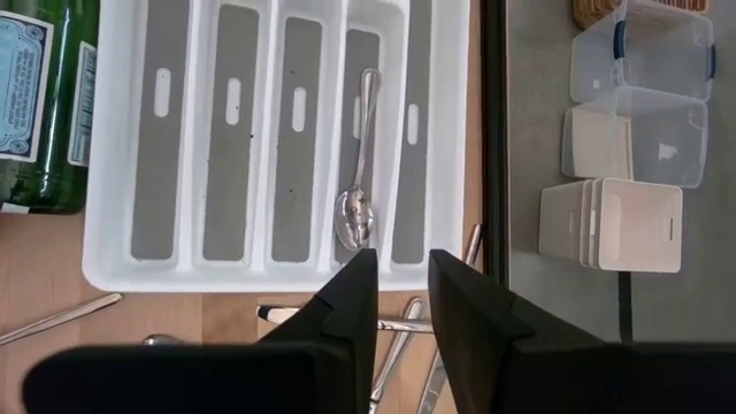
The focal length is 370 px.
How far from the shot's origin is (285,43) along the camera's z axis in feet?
1.15

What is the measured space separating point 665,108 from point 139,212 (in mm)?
1762

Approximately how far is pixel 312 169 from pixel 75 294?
22.5 cm

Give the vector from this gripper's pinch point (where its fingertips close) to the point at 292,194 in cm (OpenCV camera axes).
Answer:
(-7.9, -2.9, 24.4)

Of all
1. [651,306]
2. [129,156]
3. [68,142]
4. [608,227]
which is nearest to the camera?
[68,142]

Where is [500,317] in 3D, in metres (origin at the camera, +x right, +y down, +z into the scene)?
(0.024, 0.020, 0.066)

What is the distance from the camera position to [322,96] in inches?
14.14

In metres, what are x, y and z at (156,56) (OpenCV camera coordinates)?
(-0.181, -0.129, 0.321)

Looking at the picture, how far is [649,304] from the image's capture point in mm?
1695

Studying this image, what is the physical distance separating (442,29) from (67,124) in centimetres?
33.7

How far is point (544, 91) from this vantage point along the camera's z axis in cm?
146.7

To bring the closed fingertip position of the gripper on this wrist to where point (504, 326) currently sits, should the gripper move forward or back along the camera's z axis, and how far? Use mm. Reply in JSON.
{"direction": "back", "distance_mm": 46}

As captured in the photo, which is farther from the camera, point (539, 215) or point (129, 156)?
point (539, 215)

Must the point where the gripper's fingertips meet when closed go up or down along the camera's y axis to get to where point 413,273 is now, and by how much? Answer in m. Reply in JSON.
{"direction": "down", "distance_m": 0.048}

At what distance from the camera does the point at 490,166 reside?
411 mm

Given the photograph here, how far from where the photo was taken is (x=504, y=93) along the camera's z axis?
0.41 metres

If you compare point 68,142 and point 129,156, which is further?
point 129,156

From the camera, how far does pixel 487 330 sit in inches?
2.63

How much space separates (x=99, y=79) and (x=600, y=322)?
1898 mm

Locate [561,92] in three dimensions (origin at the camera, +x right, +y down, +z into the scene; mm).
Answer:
(795, -457, 1493)

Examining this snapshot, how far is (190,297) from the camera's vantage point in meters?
0.33

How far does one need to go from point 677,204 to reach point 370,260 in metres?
1.66

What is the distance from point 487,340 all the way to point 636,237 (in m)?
1.52

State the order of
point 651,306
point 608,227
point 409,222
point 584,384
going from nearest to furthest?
point 584,384 → point 409,222 → point 608,227 → point 651,306

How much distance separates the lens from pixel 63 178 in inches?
10.09

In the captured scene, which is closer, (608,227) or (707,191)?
(608,227)

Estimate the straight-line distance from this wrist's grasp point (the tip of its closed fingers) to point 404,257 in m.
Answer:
0.28
